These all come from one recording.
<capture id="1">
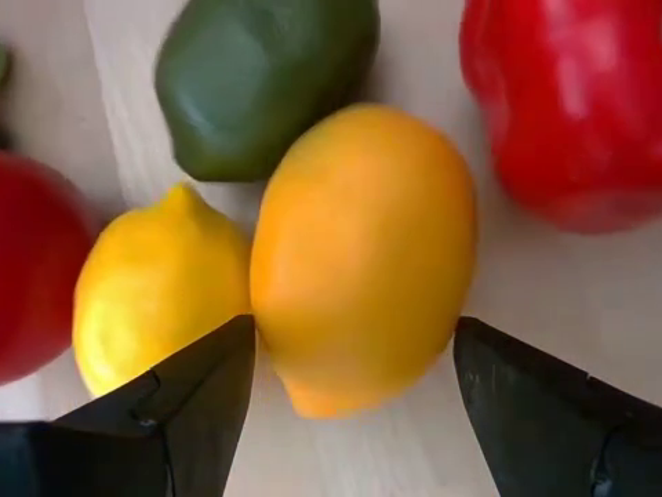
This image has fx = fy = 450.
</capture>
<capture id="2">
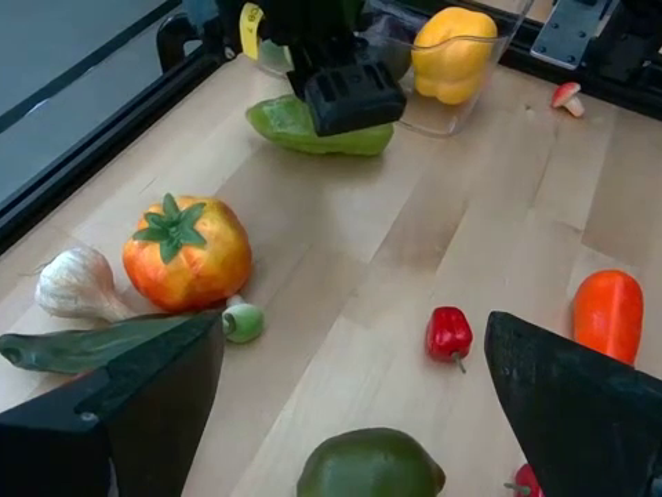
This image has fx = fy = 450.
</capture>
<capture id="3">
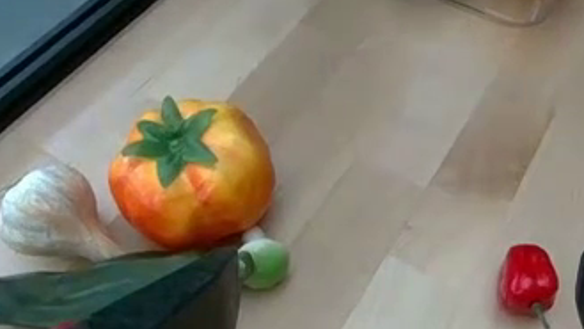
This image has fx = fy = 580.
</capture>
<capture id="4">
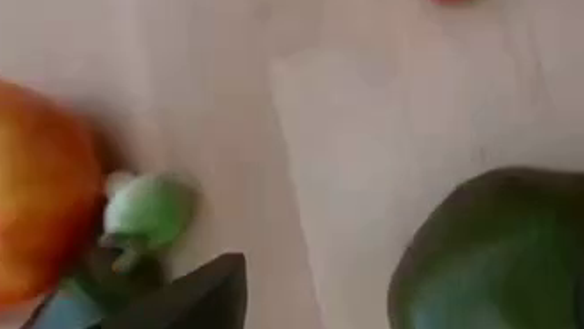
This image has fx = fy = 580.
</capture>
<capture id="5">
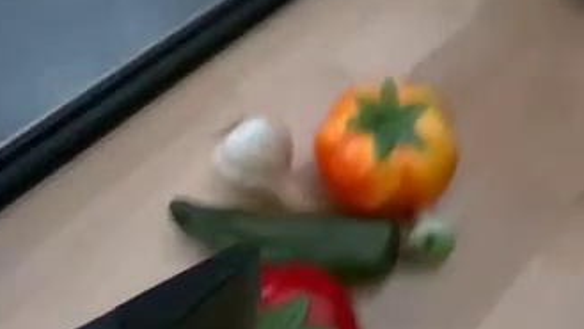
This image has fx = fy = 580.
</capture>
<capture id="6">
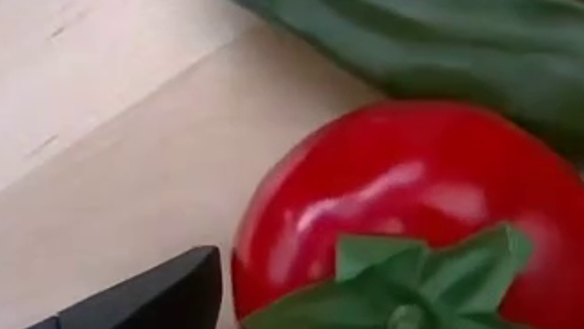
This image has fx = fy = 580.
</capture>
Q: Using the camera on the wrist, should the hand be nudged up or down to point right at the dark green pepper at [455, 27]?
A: up
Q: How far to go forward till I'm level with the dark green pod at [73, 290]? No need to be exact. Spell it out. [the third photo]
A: thirteen centimetres
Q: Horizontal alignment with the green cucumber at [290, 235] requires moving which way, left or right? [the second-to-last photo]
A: left
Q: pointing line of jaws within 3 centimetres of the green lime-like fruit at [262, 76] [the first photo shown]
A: nope
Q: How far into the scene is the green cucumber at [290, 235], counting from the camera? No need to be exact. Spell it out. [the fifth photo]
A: thirty centimetres
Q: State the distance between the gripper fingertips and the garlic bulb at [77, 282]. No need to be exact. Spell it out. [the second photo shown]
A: twenty-three centimetres
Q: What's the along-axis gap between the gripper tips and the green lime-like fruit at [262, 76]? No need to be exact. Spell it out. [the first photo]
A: three centimetres
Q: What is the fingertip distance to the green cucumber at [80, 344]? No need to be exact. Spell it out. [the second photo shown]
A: twenty-two centimetres
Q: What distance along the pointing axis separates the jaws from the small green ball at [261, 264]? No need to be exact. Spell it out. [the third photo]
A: sixteen centimetres
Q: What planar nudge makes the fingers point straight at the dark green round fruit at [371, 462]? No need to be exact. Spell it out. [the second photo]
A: right by two centimetres / down by twelve centimetres
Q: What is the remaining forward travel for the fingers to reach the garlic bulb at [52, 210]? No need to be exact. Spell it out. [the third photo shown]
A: sixteen centimetres
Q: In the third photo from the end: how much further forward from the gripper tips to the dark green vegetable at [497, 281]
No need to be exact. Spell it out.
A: four centimetres
